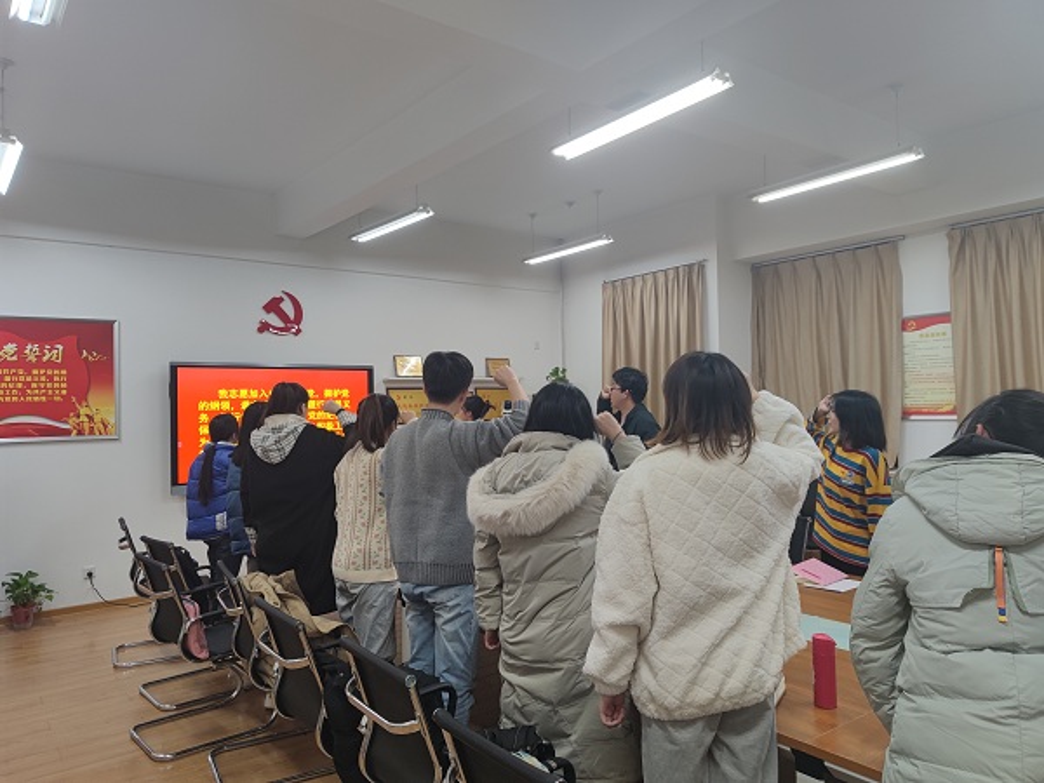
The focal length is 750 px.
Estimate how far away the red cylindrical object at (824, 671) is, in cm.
197.1
